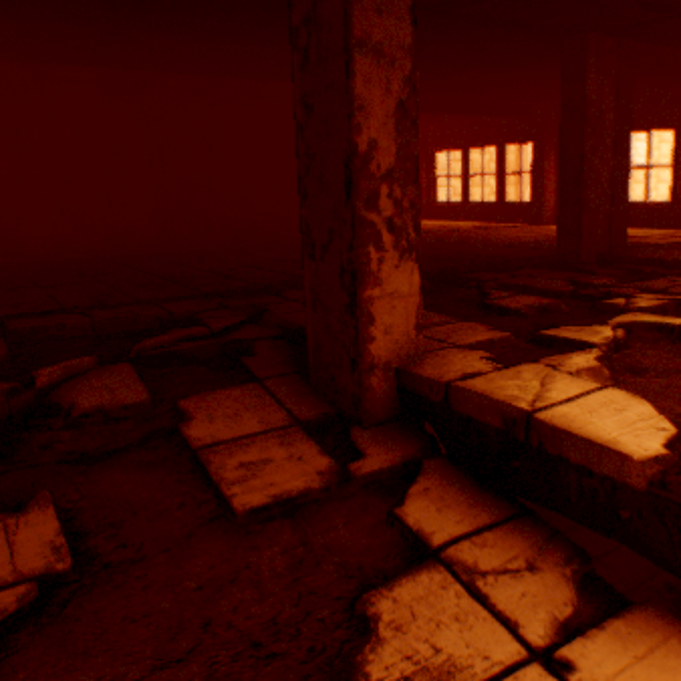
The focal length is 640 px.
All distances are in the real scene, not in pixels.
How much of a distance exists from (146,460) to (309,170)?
1652 millimetres

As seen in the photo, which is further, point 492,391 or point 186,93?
point 186,93

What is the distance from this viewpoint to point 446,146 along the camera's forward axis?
17.6m

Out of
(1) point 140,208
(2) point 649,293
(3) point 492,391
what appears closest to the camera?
(3) point 492,391

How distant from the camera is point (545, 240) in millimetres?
10221

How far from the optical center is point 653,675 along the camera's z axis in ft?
6.38

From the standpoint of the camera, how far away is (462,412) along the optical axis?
9.53ft

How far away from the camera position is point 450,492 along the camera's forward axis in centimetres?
283

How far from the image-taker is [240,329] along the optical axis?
449 centimetres

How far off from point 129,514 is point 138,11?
5.59 metres

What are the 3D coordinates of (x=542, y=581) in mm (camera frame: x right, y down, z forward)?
(752, 879, 2324)

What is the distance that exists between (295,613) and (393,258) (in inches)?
67.2

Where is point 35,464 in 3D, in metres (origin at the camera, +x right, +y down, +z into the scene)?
(-1.34, 0.55, 3.08)

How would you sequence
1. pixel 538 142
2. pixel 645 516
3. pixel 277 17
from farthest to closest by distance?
1. pixel 538 142
2. pixel 277 17
3. pixel 645 516

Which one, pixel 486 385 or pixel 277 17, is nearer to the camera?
pixel 486 385

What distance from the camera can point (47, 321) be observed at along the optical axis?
4960mm

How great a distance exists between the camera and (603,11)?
20.5 ft

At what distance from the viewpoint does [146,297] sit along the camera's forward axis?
5.79 meters

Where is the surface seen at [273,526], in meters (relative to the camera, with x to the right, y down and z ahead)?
(-0.26, 0.75, 2.70)

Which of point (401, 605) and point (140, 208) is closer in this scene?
point (401, 605)

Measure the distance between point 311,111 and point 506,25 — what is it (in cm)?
479

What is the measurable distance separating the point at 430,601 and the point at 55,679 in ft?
3.80

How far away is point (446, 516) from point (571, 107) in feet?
21.7
